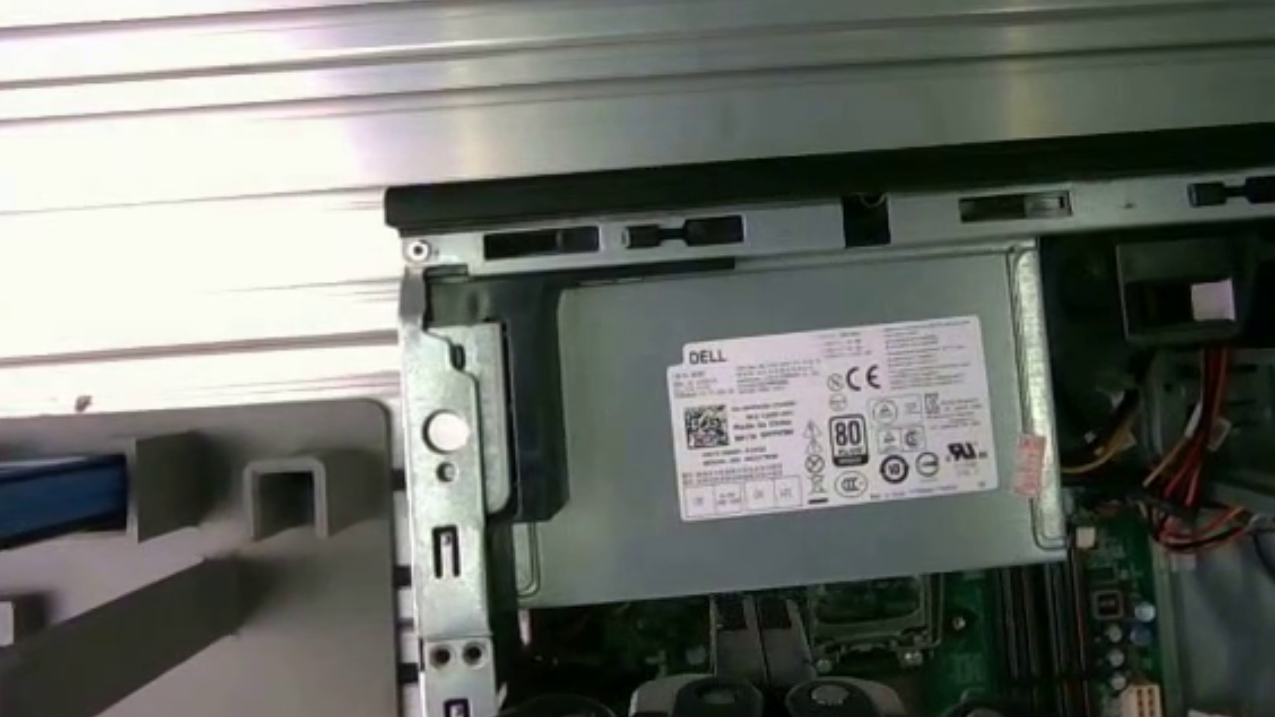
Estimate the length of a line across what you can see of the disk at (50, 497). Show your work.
Real size: about 2.6 cm
Edges: (48, 459), (54, 538)
Size in pixels = sqrt((54 - 48)^2 + (538 - 459)^2) = 79 px
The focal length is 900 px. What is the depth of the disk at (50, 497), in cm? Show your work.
Depth = focal length * real size / size in pixels = 900 * 2.6 / 79 = 29.6 cm
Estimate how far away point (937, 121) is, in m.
0.38
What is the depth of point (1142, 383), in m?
0.31
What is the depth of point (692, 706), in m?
0.11
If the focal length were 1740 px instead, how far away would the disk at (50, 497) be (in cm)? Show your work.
Depth = focal length * real size / size in pixels = 1740 * 2.6 / 79 = 57.3 cm
